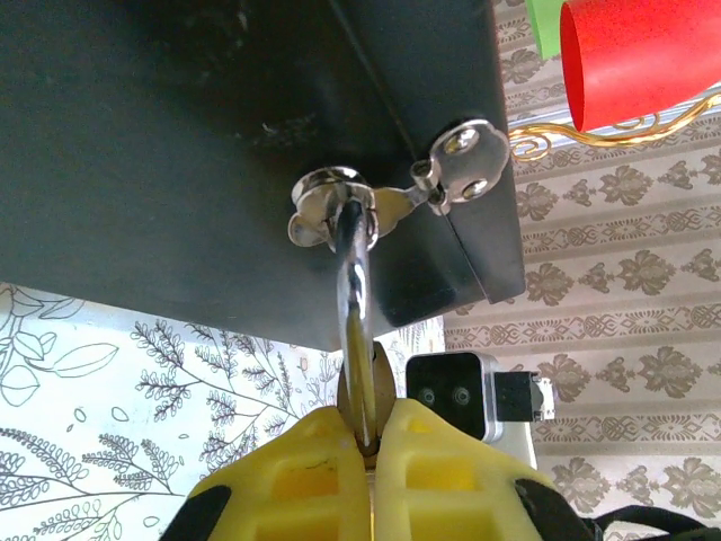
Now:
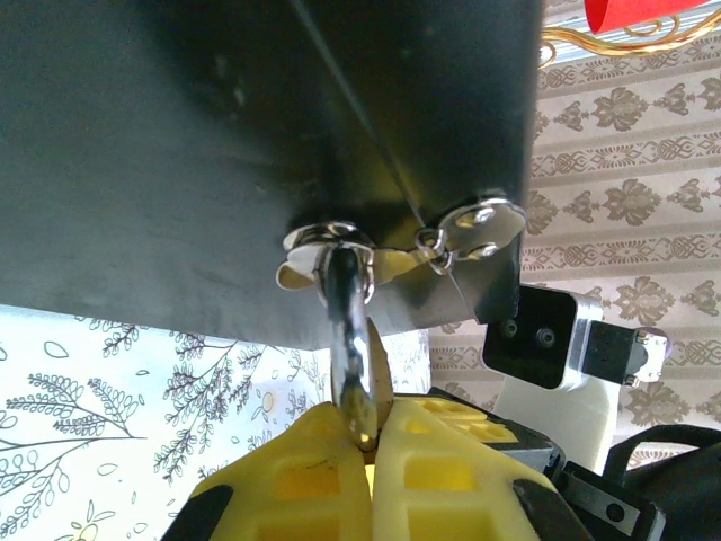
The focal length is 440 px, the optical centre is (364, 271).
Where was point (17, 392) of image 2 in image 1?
[90, 449]
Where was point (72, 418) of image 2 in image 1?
[128, 473]
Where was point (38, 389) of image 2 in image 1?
[105, 447]
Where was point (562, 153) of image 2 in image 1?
[574, 227]
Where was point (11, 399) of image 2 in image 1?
[86, 454]
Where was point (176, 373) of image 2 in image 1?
[211, 438]
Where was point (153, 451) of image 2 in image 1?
hidden
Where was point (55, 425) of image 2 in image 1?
[115, 478]
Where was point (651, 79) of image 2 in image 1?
[653, 157]
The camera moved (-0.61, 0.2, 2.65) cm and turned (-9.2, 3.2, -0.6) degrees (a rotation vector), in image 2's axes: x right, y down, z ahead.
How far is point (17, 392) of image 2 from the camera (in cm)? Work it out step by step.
In image 1: (90, 449)
Lens distortion: small
Without the rotation = (90, 449) rotated by (9.2, -3.2, 0.6) degrees = (68, 373)
Shift in x = 68 - 17 = 51 px
Pixels from centre = 68 - 364 = -296 px
Depth = (focal length * move right - pixels from centre * move ahead) / shift = (440 * (-0.61) - (-296) * 2.65) / 51 = (-268.4 - (-784.4)) / 51 = 516 / 51 = 10.1 cm
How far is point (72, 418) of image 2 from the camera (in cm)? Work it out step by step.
In image 1: (128, 473)
Lens distortion: small
Without the rotation = (128, 473) rotated by (9.2, -3.2, 0.6) degrees = (109, 395)
Shift in x = 109 - 72 = 37 px
Pixels from centre = 109 - 364 = -255 px
Depth = (focal length * move right - pixels from centre * move ahead) / shift = (440 * (-0.61) - (-255) * 2.65) / 37 = (-268.4 - (-675.75)) / 37 = 407.35 / 37 = 11.0 cm
